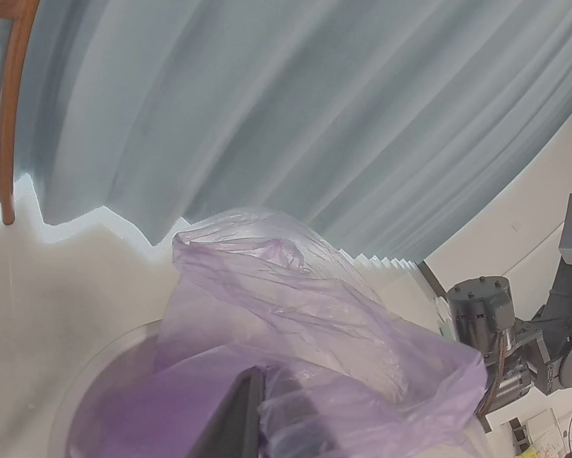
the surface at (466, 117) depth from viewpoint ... 74.3 cm.
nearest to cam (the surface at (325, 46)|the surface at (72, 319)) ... The surface at (72, 319).
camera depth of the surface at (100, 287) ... 39.8 cm.
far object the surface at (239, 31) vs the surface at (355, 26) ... The surface at (355, 26).
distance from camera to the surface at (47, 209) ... 34.3 cm.
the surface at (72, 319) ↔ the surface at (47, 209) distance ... 20.1 cm.
